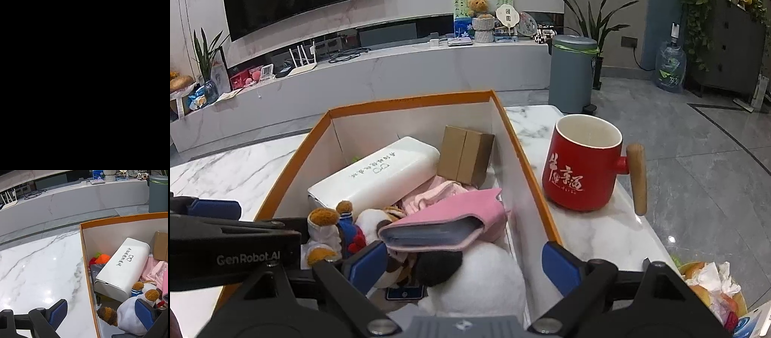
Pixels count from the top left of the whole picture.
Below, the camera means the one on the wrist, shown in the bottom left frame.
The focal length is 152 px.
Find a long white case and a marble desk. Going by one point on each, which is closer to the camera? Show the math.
Long white case: at (121, 266), depth ≈ 25.0 cm
Marble desk: at (6, 276), depth ≈ 36.9 cm
Depths: 25.0 < 36.9
Answer: long white case
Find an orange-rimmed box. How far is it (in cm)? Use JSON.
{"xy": [121, 219], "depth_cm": 29.8}
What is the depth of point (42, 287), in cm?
32.7
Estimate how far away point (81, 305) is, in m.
0.285
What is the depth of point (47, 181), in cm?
148.6
